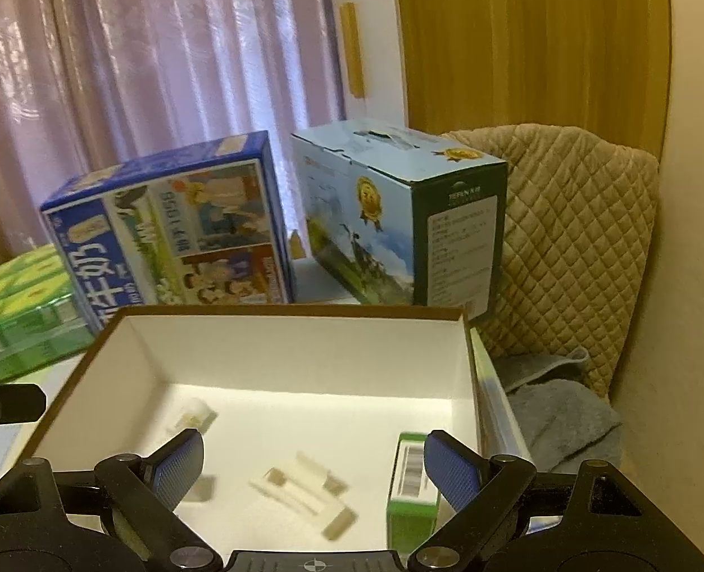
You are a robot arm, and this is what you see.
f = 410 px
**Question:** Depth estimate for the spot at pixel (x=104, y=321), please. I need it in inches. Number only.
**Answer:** 19.6

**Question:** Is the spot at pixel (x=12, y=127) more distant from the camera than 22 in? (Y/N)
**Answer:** Y.

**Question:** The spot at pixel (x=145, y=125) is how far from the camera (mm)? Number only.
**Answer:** 1229

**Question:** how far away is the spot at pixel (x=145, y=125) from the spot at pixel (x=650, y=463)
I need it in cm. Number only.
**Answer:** 171.1

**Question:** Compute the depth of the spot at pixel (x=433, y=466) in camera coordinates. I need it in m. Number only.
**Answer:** 0.117

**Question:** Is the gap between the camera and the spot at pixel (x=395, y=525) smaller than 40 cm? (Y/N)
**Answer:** Y.

